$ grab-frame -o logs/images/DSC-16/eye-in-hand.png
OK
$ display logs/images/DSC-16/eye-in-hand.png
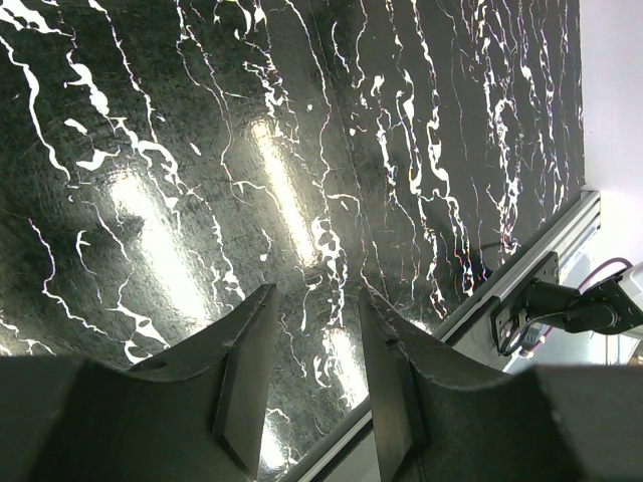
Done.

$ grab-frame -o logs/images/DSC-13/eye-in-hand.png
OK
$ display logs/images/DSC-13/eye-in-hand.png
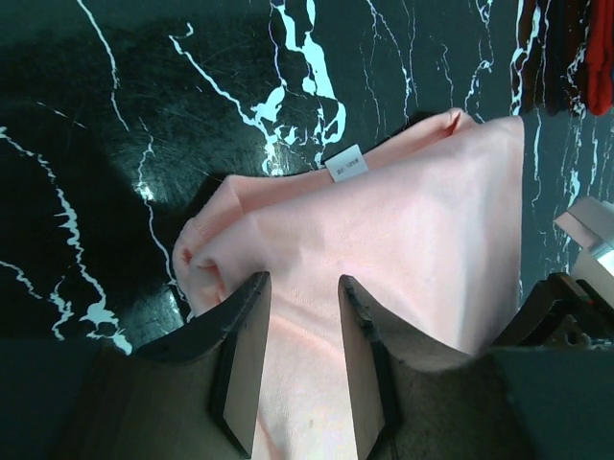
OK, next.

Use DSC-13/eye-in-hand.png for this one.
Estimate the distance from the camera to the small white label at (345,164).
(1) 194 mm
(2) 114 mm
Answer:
(1)
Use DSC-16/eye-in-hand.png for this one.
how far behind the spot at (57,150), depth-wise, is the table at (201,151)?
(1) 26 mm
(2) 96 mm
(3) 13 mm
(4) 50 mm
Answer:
(4)
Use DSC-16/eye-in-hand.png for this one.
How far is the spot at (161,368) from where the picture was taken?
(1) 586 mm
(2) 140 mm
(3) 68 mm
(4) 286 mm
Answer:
(3)
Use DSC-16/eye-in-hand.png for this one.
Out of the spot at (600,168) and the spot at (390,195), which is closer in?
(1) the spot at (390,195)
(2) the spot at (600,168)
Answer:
(1)
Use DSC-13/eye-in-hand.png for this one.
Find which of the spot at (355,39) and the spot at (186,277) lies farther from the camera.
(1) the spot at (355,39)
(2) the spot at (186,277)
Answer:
(1)
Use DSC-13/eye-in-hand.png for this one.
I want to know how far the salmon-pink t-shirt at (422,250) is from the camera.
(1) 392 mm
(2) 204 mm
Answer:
(2)
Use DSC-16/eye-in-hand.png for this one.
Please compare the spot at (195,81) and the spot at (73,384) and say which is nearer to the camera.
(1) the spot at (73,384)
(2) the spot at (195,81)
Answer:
(1)
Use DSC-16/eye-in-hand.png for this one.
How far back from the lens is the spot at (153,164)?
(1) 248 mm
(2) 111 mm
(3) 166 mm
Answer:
(1)
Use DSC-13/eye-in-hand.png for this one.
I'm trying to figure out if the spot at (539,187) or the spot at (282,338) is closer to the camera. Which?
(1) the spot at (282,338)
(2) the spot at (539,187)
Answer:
(1)
